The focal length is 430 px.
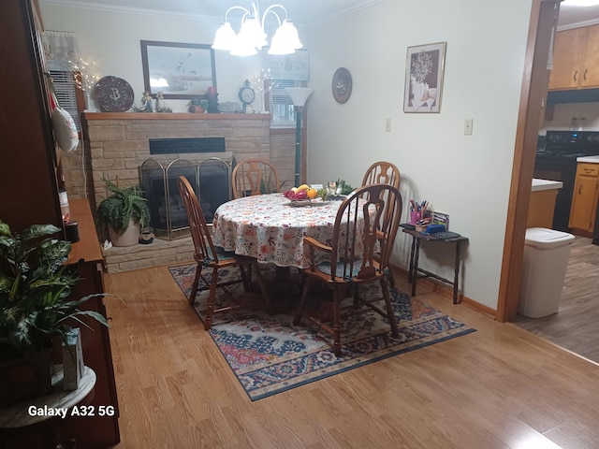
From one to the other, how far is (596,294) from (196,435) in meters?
3.05

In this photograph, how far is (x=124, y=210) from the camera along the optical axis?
371 centimetres

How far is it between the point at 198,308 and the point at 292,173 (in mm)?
2385

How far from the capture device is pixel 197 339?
257cm

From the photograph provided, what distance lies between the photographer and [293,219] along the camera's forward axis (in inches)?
101

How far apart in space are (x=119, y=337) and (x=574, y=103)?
5314 mm

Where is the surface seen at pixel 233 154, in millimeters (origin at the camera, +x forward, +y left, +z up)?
(4406, 683, 721)

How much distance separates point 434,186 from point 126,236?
2646 mm

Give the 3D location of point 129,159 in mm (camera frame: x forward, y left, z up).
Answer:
(3965, 1581, 605)

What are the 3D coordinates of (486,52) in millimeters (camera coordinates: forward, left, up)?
(2719, -1192, 1096)

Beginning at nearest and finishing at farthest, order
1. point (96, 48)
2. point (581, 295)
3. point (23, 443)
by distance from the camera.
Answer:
1. point (23, 443)
2. point (581, 295)
3. point (96, 48)

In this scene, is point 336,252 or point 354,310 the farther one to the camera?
point 354,310

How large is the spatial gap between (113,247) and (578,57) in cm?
519

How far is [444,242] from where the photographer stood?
124 inches

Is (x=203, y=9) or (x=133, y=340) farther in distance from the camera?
(x=203, y=9)

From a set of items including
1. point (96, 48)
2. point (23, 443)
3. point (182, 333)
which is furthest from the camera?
point (96, 48)

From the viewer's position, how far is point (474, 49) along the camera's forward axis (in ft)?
9.18

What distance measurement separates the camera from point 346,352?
2.39 meters

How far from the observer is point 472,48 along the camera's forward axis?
9.22ft

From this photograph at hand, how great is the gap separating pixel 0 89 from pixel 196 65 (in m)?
3.12

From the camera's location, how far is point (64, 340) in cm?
124

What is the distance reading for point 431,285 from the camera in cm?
331

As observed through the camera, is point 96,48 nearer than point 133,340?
No
